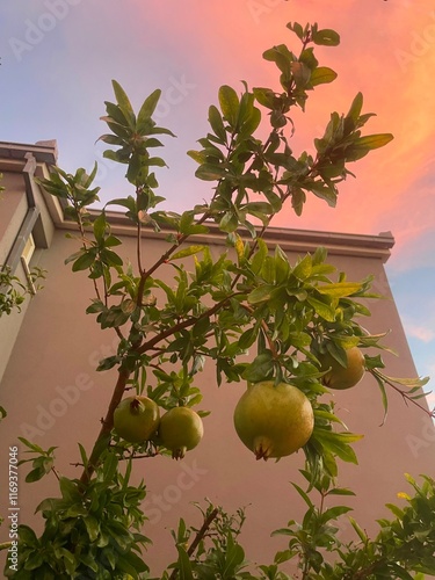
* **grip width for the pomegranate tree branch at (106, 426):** 12 millimetres.
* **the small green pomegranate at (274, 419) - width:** 69 millimetres.
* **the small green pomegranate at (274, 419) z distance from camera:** 444 millimetres.
